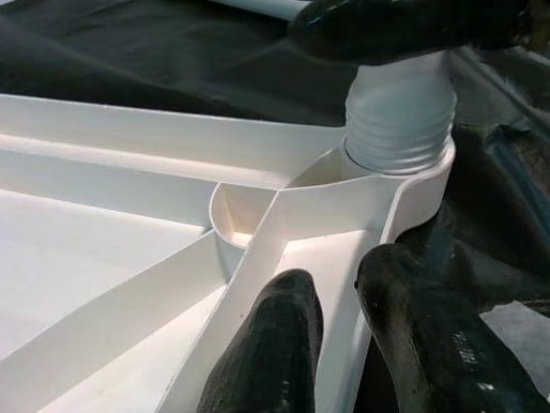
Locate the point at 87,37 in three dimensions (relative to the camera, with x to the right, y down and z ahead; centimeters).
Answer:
(-16.9, -15.2, 40.7)

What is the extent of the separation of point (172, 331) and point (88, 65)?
0.27m

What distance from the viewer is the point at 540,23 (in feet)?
0.44

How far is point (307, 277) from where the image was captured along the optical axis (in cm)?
9.2

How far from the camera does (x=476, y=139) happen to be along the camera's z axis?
9.27 inches

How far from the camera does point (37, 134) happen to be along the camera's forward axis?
11.18 inches

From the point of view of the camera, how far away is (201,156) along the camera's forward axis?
249 millimetres

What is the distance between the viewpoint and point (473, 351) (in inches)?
2.35

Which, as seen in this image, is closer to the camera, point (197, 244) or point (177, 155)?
point (197, 244)

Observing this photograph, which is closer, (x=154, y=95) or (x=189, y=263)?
(x=189, y=263)

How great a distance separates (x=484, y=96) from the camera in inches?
10.60

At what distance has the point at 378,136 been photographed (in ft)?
0.58

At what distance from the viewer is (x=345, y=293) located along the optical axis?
17.1 cm

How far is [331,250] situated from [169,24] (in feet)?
1.04

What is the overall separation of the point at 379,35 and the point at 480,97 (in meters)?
0.17

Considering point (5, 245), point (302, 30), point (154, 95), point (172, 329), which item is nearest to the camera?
point (302, 30)

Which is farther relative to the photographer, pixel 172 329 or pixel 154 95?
pixel 154 95

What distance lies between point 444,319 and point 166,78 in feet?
1.01

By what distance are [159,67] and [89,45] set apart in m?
0.09

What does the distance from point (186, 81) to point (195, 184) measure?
148 millimetres

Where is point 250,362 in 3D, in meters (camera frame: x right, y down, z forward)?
(-0.004, 0.023, 0.064)

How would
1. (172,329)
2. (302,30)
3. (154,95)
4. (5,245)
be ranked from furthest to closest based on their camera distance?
(154,95), (5,245), (172,329), (302,30)

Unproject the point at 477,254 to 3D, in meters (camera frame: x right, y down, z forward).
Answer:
(0.090, 0.021, 0.185)
